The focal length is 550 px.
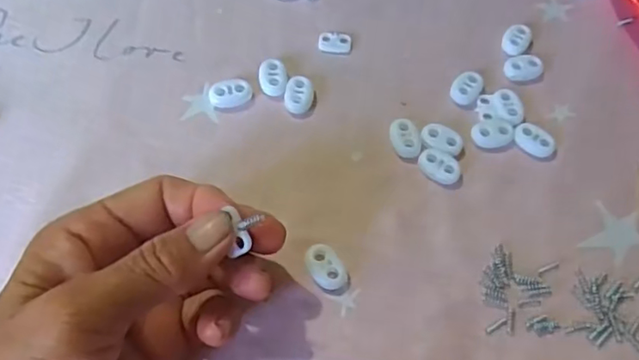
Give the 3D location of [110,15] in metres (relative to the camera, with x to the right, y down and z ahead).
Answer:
(-0.120, -0.094, 0.321)

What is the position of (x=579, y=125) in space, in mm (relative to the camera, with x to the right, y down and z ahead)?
(140, -29, 295)

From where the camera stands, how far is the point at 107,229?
0.21 meters

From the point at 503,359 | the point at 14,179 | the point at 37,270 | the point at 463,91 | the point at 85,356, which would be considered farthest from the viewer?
the point at 463,91

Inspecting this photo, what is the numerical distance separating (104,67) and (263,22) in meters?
0.09

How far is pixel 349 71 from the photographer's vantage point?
0.31 metres

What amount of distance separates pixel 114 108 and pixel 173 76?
3.6cm

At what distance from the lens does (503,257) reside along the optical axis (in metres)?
0.26

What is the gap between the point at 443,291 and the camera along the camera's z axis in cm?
25.2

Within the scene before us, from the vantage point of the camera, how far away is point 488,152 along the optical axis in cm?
28.9

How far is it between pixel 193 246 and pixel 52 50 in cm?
18.0

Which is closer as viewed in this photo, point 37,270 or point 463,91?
point 37,270

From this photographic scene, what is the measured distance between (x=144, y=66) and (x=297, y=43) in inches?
3.37

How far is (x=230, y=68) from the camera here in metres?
0.31

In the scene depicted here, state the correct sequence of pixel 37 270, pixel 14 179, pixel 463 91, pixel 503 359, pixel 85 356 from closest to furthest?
pixel 85 356 → pixel 37 270 → pixel 503 359 → pixel 14 179 → pixel 463 91

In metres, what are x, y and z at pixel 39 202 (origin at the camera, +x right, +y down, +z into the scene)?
(-0.131, 0.010, 0.261)

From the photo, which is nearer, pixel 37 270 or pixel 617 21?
pixel 37 270

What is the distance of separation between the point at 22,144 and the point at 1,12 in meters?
0.09

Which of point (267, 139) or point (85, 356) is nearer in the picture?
point (85, 356)

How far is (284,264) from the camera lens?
25.3cm

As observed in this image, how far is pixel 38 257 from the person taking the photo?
0.20m

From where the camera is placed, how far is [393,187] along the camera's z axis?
10.92 inches

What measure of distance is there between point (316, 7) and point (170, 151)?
125mm
